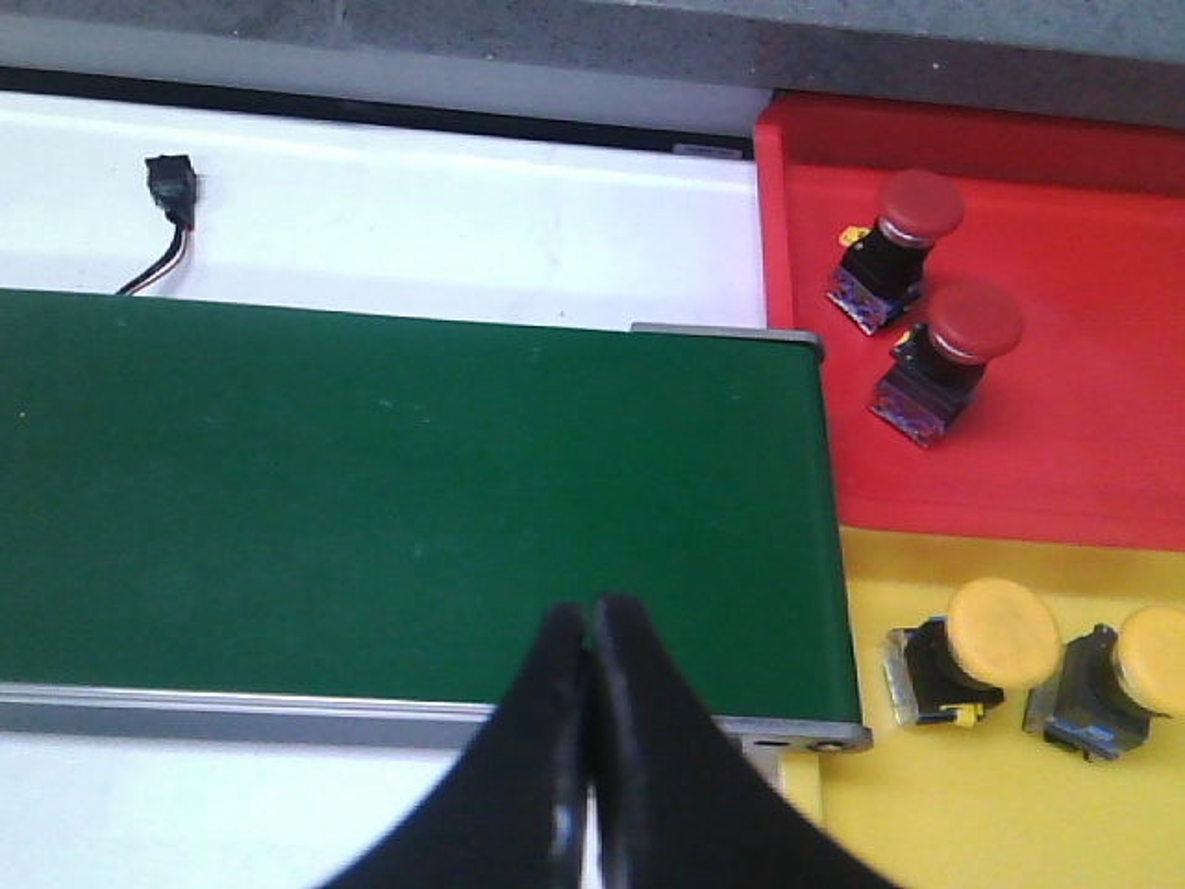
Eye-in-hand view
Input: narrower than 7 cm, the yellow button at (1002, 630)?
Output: yes
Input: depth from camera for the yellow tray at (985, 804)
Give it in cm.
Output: I'd estimate 34.3 cm.
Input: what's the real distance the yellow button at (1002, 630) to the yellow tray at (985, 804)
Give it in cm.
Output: My estimate is 8.7 cm.
